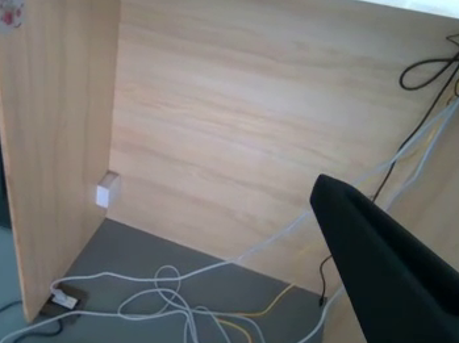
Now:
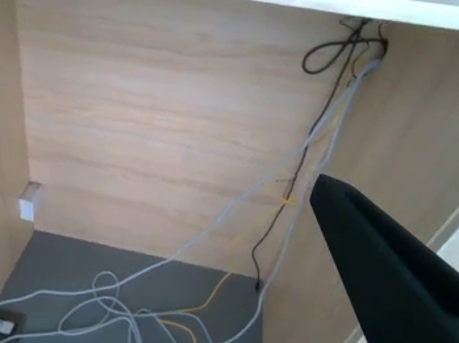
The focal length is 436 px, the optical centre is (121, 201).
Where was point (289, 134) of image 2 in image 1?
[376, 149]
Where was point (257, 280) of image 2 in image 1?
[321, 295]
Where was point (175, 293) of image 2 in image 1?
[235, 296]
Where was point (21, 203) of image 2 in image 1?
[98, 189]
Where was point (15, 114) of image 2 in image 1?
[105, 104]
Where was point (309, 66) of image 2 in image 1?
[407, 82]
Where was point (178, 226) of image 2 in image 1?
[246, 230]
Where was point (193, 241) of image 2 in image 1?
[260, 247]
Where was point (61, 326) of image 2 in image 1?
[120, 309]
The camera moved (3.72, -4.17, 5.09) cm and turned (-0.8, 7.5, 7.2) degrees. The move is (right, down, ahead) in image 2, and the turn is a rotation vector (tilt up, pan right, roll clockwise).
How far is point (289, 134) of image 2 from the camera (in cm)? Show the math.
Match in image 1: (376, 149)
Lens distortion: small
Corrected for the turn = (376, 149) rotated by (0.8, -7.5, -7.2) degrees = (297, 120)
Shift in y = 120 − 134 = -14 px
Pixels from centre = 120 − 201 = -81 px
Depth = (focal length × move down − pixels from centre × move ahead) ÷ shift = (436 × (-4.17) − (-81) × 5.09) ÷ (-14) = (-1818.12 − (-412.29)) ÷ (-14) = -1405.83 ÷ (-14) = 100.4 cm
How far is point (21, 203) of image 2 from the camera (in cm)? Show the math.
Match in image 1: (98, 189)
Lens distortion: small
Corrected for the turn = (98, 189) rotated by (0.8, -7.5, -7.2) degrees = (38, 189)
Shift in x = 38 − 21 = 17 px
Pixels from centre = 38 − 121 = -83 px
Depth = (focal length × move right − pixels from centre × move ahead) ÷ shift = (436 × 3.72 − (-83) × 5.09) ÷ 17 = (1621.92 − (-422.47)) ÷ 17 = 2044.39 ÷ 17 = 120.3 cm
